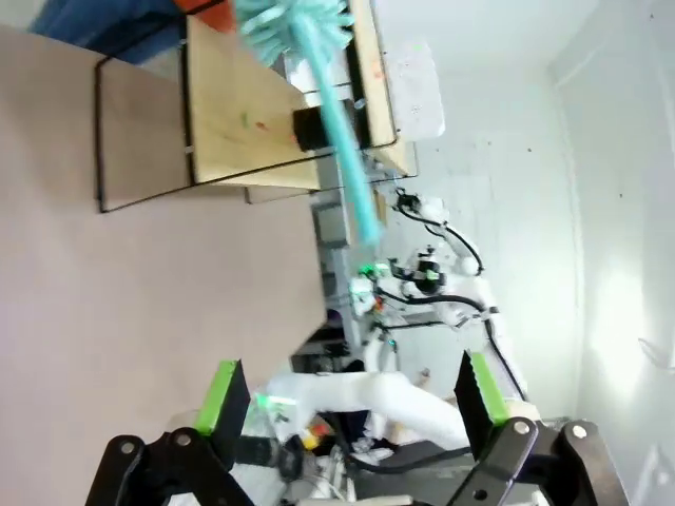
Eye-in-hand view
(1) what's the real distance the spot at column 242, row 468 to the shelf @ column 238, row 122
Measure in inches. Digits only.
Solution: 33.3
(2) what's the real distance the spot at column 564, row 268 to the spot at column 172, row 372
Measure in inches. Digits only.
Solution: 151.0
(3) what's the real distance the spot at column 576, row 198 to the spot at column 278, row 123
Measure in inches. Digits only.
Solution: 141.7
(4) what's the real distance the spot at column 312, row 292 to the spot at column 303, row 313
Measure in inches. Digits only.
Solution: 4.2
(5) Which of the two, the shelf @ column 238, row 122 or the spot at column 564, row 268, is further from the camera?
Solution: spot at column 564, row 268
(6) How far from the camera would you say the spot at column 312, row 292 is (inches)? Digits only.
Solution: 44.4
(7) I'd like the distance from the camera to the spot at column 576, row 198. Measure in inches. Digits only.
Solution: 126.5
